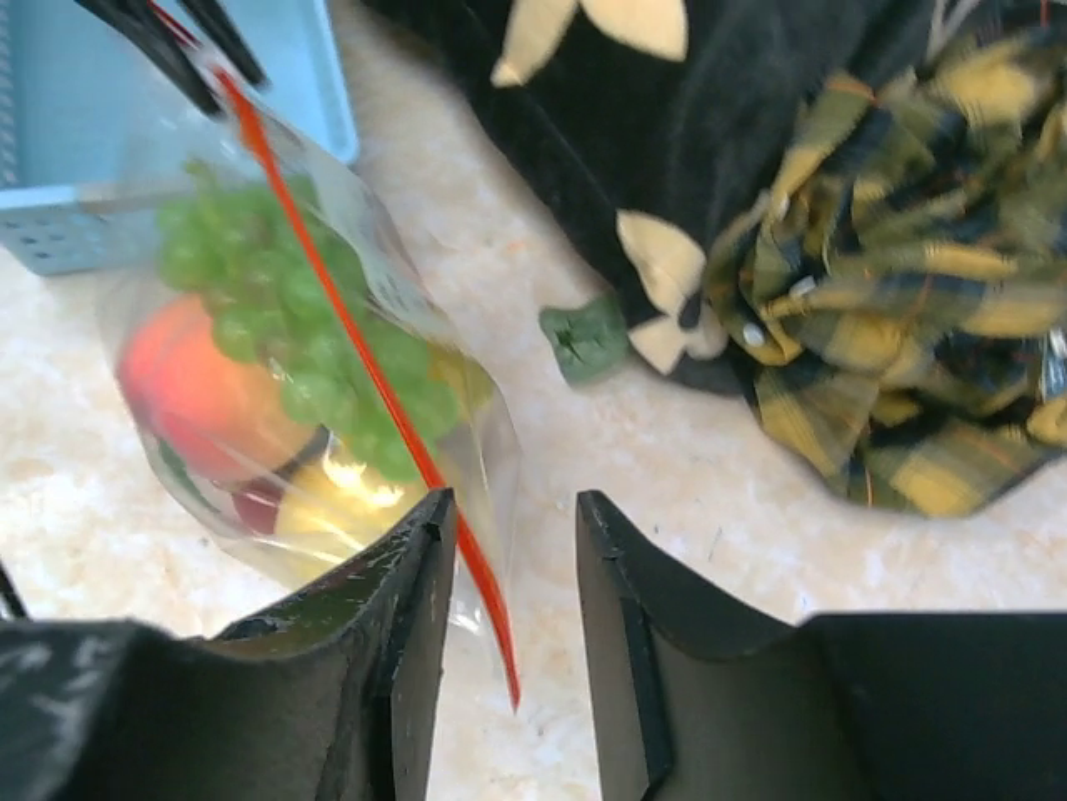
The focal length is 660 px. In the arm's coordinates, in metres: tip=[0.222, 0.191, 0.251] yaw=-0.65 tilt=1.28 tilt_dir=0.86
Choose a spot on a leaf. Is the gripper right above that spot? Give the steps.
Leaf: pixel (591, 342)
Going straight down, the gripper lands at: (441, 608)
Offset right in the picture ≈ 0.090 m
Offset up in the picture ≈ 0.172 m
Picture right, in the arm's axes = (cos(yaw), sin(yaw)) = (cos(-0.65), sin(-0.65)) = (0.796, -0.605)
Picture up, in the arm's axes = (-sin(yaw), cos(yaw)) = (0.605, 0.796)
Move = offset right × picture right + offset up × picture up = 0.090 × (0.796, -0.605) + 0.172 × (0.605, 0.796) = (0.176, 0.082) m
New position = tip + move = (0.222, 0.191) + (0.176, 0.082) = (0.398, 0.273) m
Distance to move = √(0.176² + 0.082²) = 0.194 m
Lined up (within 0.02 m)? 0.194 ≥ 0.02, so no
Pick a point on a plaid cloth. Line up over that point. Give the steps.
Plaid cloth: pixel (891, 292)
Going straight down, the gripper lands at: (441, 608)
Offset right in the picture ≈ 0.196 m
Offset up in the picture ≈ 0.132 m
Picture right, in the arm's axes = (cos(yaw), sin(yaw)) = (cos(-0.65), sin(-0.65)) = (0.796, -0.605)
Picture up, in the arm's axes = (-sin(yaw), cos(yaw)) = (0.605, 0.796)
Move = offset right × picture right + offset up × picture up = 0.196 × (0.796, -0.605) + 0.132 × (0.605, 0.796) = (0.236, -0.014) m
New position = tip + move = (0.222, 0.191) + (0.236, -0.014) = (0.458, 0.177) m
Distance to move = √(0.236² + (-0.014)²) = 0.236 m
Lined up to begin with (within 0.02 m)? 0.236 ≥ 0.02, so no
